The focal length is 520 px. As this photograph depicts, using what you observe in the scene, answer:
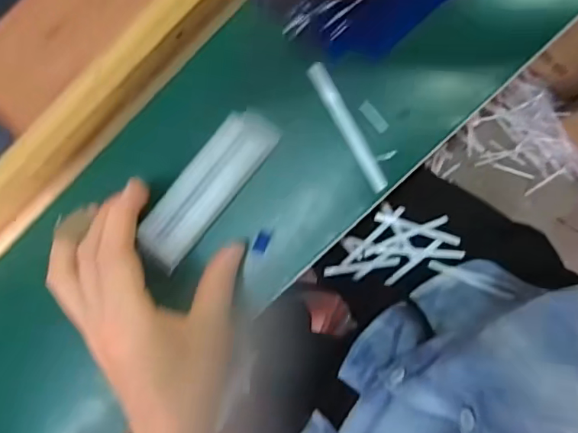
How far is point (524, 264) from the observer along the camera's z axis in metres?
0.53

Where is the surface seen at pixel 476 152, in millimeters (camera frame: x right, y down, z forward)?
(362, -123, 989)

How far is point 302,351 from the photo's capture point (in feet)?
1.60

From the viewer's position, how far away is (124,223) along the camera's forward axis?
10.64 inches

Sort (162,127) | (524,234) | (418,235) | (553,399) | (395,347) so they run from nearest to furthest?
(553,399), (162,127), (395,347), (418,235), (524,234)

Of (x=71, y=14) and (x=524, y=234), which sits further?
(x=524, y=234)

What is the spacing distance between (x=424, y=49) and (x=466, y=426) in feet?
0.72

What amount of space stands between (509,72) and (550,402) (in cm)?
17.1

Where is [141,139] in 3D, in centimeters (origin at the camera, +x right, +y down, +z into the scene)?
(-8.9, -4.7, 32.2)

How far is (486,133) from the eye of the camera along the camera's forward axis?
3.221ft

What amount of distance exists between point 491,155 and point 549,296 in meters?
0.75

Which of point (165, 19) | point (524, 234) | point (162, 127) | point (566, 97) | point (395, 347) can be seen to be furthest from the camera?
point (566, 97)

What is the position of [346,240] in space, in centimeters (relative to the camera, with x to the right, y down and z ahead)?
(5.4, 2.2, 48.7)

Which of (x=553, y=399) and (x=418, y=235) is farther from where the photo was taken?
(x=418, y=235)

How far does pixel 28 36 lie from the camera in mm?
292

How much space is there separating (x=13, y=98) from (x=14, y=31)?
3.6cm

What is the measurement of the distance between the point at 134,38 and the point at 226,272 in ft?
0.43

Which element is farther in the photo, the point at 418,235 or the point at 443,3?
the point at 418,235

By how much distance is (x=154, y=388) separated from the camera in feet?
0.87

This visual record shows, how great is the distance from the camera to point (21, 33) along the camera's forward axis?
29.2cm

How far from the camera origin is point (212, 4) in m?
0.27

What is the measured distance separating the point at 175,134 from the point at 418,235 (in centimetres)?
23.4

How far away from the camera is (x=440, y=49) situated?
0.29 meters
